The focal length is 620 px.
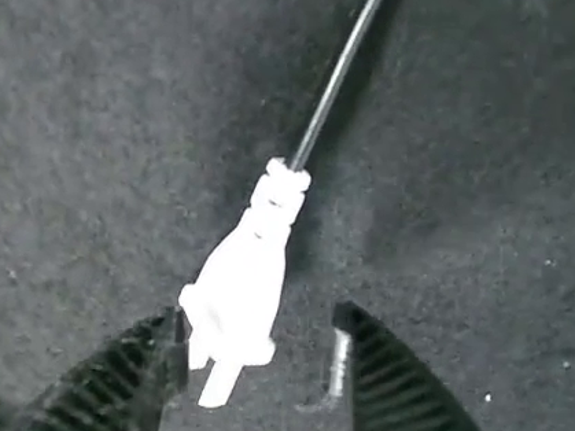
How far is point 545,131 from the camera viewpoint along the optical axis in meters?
0.12

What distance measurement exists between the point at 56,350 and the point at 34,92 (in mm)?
63

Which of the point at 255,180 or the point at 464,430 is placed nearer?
the point at 464,430

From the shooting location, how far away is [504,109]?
0.399 feet

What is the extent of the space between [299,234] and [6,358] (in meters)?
0.08

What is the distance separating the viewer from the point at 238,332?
0.12 meters

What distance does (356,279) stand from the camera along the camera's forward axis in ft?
0.45

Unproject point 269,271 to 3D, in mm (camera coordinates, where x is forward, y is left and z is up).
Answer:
(124, 4, -11)

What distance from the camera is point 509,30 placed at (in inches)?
4.53

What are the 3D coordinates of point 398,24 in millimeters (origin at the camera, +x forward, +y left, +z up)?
(114, -19, 34)

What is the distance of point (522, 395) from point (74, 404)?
10.9 centimetres

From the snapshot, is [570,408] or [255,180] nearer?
[255,180]

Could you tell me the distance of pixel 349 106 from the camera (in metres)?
0.12

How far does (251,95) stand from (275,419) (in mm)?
84

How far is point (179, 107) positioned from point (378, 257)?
0.05m

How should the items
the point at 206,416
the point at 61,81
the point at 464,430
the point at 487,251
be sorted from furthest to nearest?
1. the point at 206,416
2. the point at 487,251
3. the point at 61,81
4. the point at 464,430

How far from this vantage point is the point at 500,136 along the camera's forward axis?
12.4 cm

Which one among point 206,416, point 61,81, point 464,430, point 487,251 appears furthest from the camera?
point 206,416

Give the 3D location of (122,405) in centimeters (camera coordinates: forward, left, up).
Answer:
(9.8, 2.7, -3.1)

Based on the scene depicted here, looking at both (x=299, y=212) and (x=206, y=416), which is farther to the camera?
(x=206, y=416)

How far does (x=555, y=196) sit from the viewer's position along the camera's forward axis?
130 millimetres

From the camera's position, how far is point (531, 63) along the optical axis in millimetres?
118

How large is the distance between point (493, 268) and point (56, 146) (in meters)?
0.10
